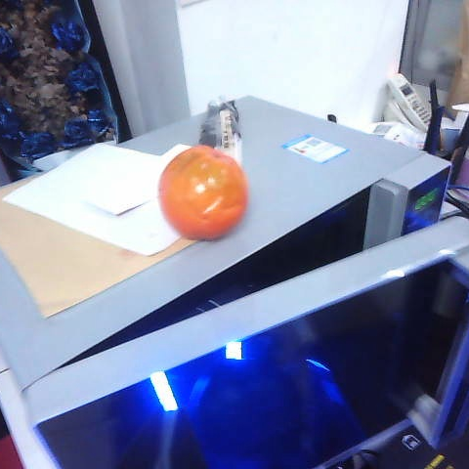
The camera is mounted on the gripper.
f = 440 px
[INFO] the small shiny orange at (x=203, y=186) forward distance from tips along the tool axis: 25.6 centimeters
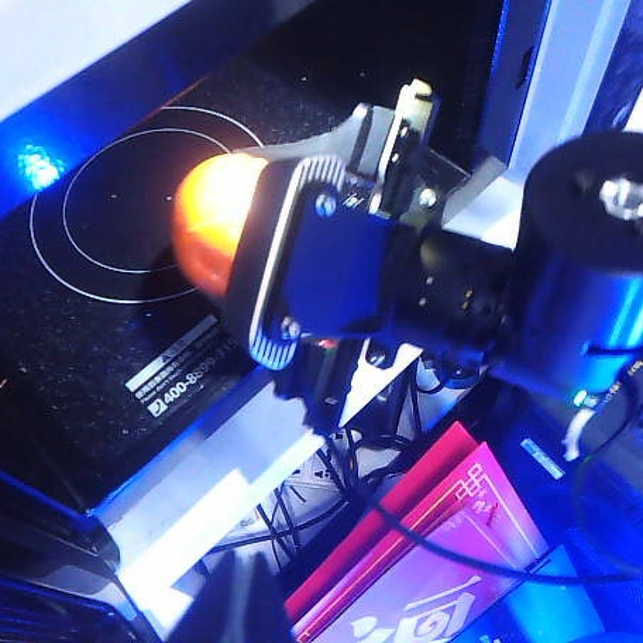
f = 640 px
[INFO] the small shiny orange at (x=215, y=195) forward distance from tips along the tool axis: 23.6 centimeters
